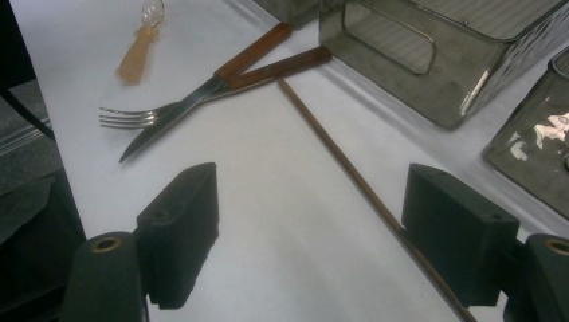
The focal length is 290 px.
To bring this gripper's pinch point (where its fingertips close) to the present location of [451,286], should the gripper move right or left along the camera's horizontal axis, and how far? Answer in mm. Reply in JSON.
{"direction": "right", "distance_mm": 36}

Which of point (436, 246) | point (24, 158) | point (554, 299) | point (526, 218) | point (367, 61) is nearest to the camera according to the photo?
point (554, 299)

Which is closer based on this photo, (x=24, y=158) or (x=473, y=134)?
(x=473, y=134)

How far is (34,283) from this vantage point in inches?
9.22

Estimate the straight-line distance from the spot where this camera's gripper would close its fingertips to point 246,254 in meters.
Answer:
0.088

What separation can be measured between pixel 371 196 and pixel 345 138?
51 millimetres

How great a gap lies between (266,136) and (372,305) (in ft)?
0.445

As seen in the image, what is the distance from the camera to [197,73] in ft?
0.910

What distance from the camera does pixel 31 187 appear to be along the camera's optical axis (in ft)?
0.968

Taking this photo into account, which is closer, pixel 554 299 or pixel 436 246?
pixel 554 299

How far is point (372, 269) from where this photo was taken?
0.551ft

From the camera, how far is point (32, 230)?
260 mm

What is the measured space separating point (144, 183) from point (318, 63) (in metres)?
0.179

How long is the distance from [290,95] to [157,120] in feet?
0.368

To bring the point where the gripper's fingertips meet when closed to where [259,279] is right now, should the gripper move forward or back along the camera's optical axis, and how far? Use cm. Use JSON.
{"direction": "forward", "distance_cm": 5.7}

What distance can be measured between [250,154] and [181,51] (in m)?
0.155

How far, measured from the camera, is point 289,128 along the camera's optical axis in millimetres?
232

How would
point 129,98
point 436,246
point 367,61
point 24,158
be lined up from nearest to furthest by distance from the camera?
1. point 436,246
2. point 367,61
3. point 129,98
4. point 24,158

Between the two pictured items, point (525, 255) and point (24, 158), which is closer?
point (525, 255)

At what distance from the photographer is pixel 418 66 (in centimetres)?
20.5

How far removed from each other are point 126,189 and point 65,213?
0.381 ft

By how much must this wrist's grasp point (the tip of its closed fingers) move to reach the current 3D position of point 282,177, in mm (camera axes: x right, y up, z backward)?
(-10, -5, -94)

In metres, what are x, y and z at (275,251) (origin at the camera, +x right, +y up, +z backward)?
(-0.005, -0.055, -0.178)

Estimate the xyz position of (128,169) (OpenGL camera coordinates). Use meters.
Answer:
(-0.118, -0.007, -0.220)

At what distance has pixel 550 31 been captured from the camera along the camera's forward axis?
0.648ft

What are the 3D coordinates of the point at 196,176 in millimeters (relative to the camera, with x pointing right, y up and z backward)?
(-26, -5, -87)

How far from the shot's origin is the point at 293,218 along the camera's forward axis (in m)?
0.189
